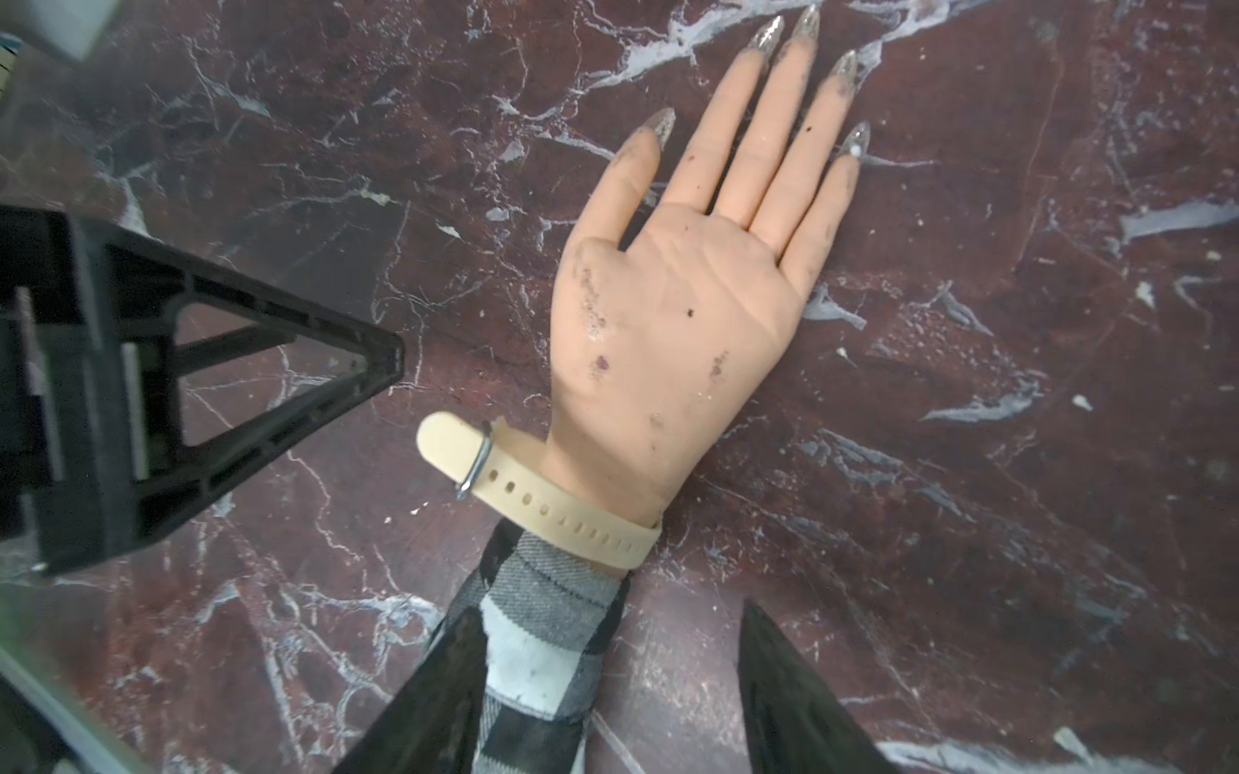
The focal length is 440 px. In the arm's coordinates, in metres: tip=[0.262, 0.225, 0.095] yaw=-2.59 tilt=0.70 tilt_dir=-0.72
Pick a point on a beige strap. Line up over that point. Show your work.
Beige strap: at (591, 533)
Spot straight below the gripper: (661, 560)
Gap right in the picture ≈ -0.014 m
Gap up in the picture ≈ 0.015 m
Picture right, in the arm's axes = (cos(yaw), sin(yaw)) = (cos(-2.59), sin(-2.59)) = (-0.852, -0.524)
Picture up, in the arm's axes = (-sin(yaw), cos(yaw)) = (0.524, -0.852)
Move = gap right × picture right + gap up × picture up = -0.014 × (-0.852, -0.524) + 0.015 × (0.524, -0.852) = (0.020, -0.005) m
Goal = tip + move = (0.262, 0.225) + (0.020, -0.005) = (0.282, 0.220) m
Distance to move = √(0.020² + (-0.005)²) = 0.021 m
Already lined up (within 0.02 m)? 0.021 ≥ 0.02, so no
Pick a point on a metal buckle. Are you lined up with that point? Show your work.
Metal buckle: at (488, 433)
Spot straight below the gripper: (661, 560)
Gap right in the picture ≈ -0.036 m
Gap up in the picture ≈ 0.040 m
Picture right, in the arm's axes = (cos(yaw), sin(yaw)) = (cos(-2.59), sin(-2.59)) = (-0.852, -0.524)
Picture up, in the arm's axes = (-sin(yaw), cos(yaw)) = (0.524, -0.852)
Move = gap right × picture right + gap up × picture up = -0.036 × (-0.852, -0.524) + 0.040 × (0.524, -0.852) = (0.052, -0.015) m
Goal = tip + move = (0.262, 0.225) + (0.052, -0.015) = (0.314, 0.210) m
Distance to move = √(0.052² + (-0.015)²) = 0.054 m
Lined up (within 0.02 m)? 0.054 ≥ 0.02, so no
